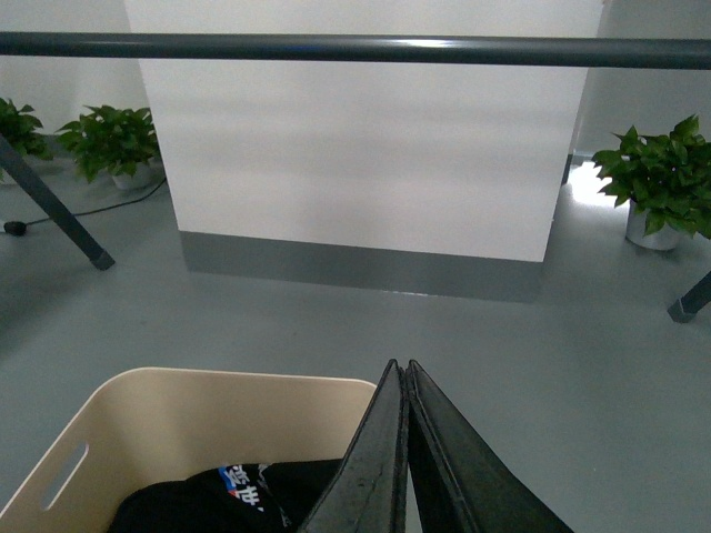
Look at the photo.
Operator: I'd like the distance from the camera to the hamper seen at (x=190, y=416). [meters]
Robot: It's roughly 0.582 meters from the lens.
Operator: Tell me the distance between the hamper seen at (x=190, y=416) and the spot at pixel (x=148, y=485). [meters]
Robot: approx 0.113 meters
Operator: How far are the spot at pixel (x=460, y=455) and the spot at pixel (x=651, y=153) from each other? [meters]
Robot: Close to 1.391 meters.
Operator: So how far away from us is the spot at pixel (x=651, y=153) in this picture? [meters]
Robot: It's roughly 1.171 meters from the lens.
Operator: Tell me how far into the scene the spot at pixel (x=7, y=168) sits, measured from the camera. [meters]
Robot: Roughly 0.894 meters.
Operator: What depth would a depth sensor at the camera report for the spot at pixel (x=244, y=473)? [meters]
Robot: Looks like 0.612 meters.
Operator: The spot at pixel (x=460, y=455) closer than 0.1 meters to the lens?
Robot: yes
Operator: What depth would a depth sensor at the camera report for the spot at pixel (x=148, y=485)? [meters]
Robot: The spot at pixel (x=148, y=485) sits about 0.588 meters away.
